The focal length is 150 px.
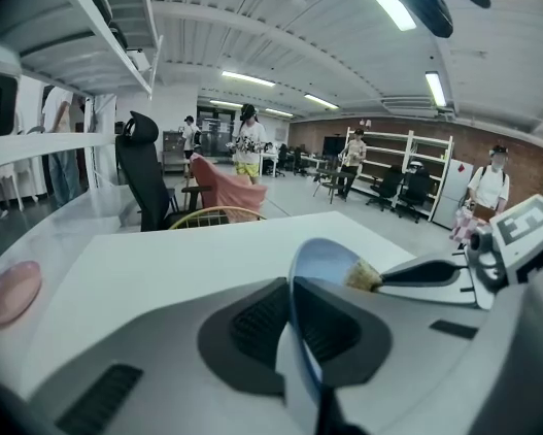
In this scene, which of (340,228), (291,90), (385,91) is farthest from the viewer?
(291,90)

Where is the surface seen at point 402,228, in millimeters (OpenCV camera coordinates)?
(2440, 257, 2342)

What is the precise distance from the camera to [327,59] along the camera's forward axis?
6.145 feet

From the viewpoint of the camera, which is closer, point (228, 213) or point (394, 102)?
point (228, 213)

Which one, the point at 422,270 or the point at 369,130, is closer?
the point at 422,270

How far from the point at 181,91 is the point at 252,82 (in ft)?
6.881

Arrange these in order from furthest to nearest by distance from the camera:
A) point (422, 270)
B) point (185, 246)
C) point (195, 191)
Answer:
point (195, 191), point (185, 246), point (422, 270)

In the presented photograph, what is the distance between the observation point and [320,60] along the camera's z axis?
1.875 m

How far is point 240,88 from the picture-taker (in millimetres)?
3932

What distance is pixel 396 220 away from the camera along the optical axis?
2.664 m

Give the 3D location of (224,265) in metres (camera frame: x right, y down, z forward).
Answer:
(-0.095, 0.096, 0.306)

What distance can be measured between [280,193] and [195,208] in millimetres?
2470

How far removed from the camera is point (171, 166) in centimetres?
423.9

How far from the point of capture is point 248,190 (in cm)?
147.3

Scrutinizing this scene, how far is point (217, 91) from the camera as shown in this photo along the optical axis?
4.201 m

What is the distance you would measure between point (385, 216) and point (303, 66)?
370.3 centimetres

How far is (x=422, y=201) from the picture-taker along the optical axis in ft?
7.998

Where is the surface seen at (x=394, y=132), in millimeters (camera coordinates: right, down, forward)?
(3494, -2420, 3259)

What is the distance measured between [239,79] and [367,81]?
10.971 ft

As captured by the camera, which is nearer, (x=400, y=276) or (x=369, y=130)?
(x=400, y=276)

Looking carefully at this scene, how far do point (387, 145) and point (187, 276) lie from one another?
5123 millimetres

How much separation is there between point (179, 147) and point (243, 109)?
335.4cm

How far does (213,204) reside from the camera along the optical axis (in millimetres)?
1406
